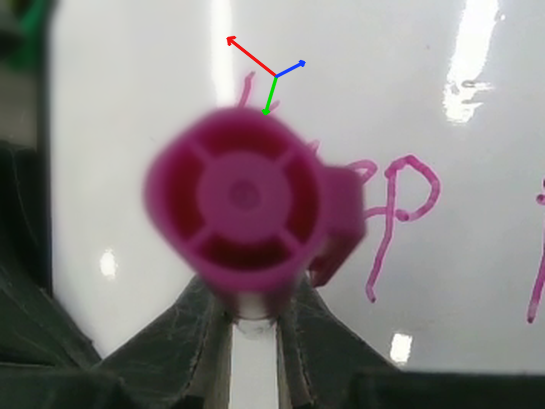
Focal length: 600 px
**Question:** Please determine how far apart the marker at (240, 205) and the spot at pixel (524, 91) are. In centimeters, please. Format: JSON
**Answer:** {"result_cm": 13.3}

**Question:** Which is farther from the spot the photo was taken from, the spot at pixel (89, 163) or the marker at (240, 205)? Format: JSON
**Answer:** {"result": "spot at pixel (89, 163)"}

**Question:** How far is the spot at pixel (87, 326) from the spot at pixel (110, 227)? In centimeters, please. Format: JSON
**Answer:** {"result_cm": 4.1}

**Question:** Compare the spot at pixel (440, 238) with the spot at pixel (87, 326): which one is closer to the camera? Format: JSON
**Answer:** {"result": "spot at pixel (440, 238)"}

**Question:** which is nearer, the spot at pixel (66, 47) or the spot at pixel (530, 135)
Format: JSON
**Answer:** {"result": "spot at pixel (530, 135)"}

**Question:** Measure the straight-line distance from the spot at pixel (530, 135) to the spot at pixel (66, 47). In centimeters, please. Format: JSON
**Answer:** {"result_cm": 15.8}

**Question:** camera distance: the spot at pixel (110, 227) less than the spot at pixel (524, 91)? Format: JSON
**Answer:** {"result": false}

